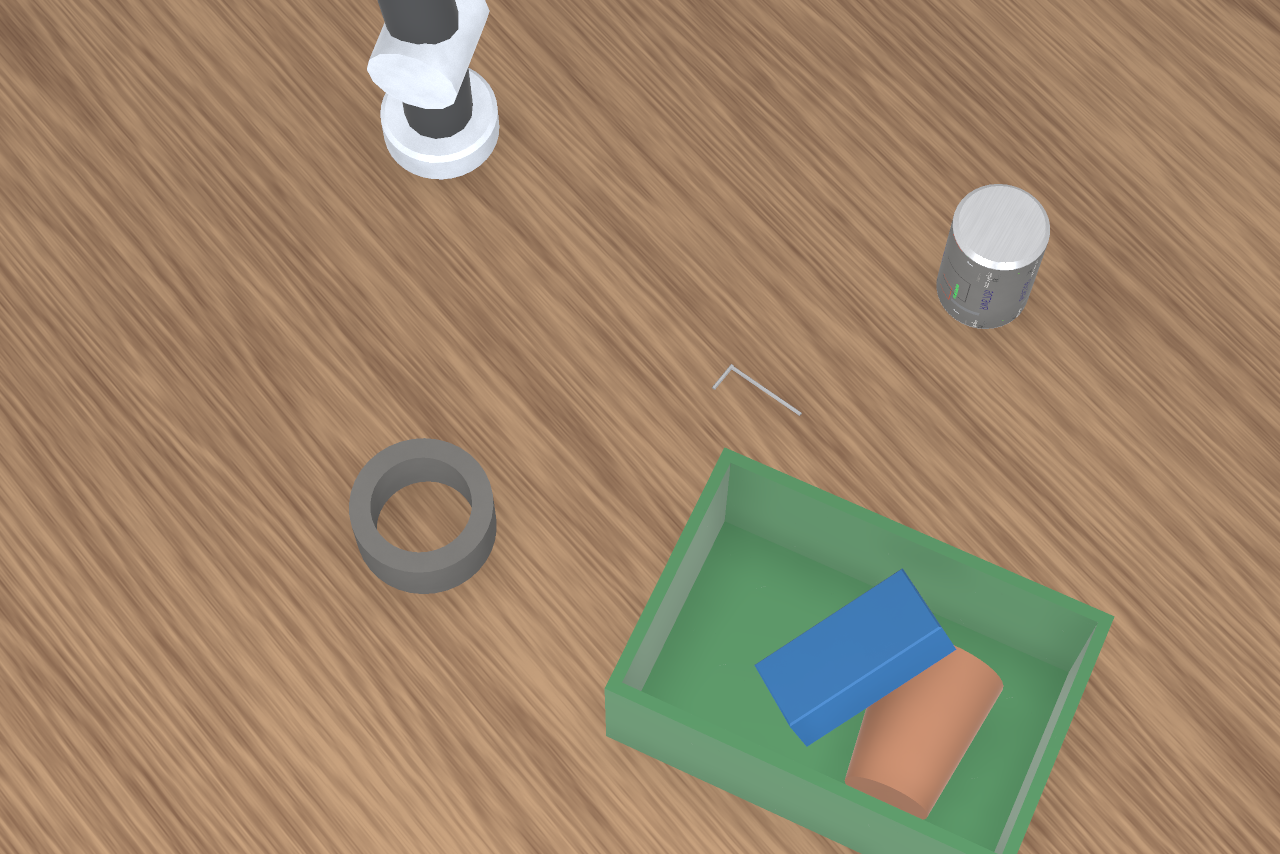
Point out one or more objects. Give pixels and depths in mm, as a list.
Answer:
- cup (922,732): 1618 mm
- hex key (756,384): 1815 mm

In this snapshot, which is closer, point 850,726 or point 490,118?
point 850,726

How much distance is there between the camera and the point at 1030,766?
5.520 feet

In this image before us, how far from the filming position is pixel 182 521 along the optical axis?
1.770 m

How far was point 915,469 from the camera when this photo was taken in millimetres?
1789

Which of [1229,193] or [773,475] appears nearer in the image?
[773,475]

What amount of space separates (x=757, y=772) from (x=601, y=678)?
169mm

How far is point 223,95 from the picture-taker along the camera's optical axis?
1921mm

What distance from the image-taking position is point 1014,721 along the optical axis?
1707 mm

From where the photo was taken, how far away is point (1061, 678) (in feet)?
5.643

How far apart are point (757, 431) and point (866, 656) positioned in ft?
0.840

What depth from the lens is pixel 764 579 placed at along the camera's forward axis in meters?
1.750

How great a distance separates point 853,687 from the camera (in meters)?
1.606

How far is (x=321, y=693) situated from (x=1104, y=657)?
58.5 centimetres

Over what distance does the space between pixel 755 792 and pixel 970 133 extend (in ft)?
1.956

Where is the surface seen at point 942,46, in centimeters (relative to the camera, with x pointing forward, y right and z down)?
(194.2, 25.4, -32.0)

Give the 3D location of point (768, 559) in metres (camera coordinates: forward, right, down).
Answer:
(1.756, 0.098, 0.101)
